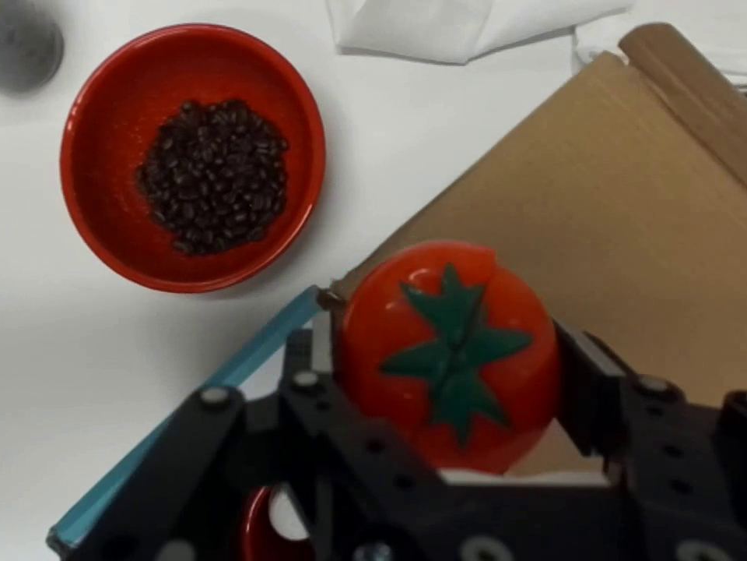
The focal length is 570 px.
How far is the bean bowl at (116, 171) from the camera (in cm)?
34.9
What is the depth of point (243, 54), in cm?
34.9
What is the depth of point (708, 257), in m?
0.215
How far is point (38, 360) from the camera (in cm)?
40.0
